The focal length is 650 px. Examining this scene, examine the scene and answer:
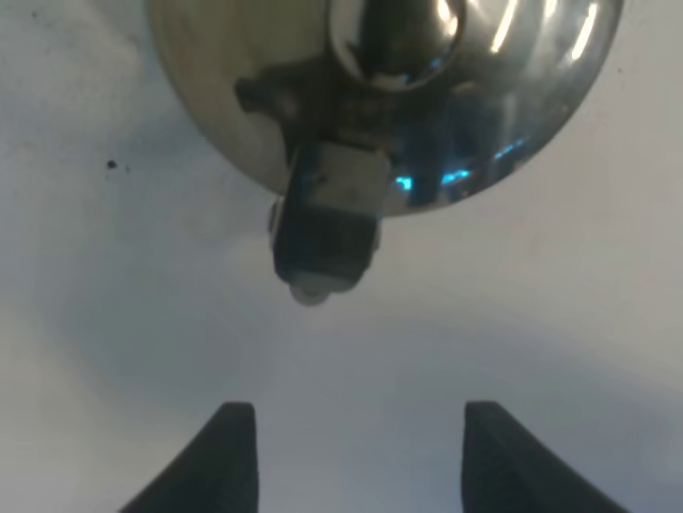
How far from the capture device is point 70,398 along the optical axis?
253mm

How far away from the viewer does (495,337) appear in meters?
0.252

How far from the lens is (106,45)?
186mm

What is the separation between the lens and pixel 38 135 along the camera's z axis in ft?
0.651

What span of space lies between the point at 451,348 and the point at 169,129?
5.23 inches

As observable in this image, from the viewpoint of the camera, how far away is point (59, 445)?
0.265 metres

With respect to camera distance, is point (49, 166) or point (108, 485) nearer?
point (49, 166)

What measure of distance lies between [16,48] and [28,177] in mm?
40

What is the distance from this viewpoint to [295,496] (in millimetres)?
289

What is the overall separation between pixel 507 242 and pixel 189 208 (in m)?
0.111

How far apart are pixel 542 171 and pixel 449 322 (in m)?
0.066

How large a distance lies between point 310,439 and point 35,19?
18.3cm

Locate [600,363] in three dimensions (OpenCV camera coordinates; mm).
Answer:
(105, 44, 264)

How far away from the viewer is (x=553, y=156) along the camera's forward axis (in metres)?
0.215

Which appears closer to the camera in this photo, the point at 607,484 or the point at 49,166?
the point at 49,166

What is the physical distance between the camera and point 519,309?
246mm

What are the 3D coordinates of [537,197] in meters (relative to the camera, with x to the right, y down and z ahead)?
(0.067, -0.019, 0.223)

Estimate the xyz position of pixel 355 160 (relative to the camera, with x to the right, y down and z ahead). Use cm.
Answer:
(0.3, -1.6, 11.4)

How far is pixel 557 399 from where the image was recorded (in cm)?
27.2

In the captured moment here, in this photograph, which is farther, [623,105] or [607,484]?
[607,484]

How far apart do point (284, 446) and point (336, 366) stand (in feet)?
0.155
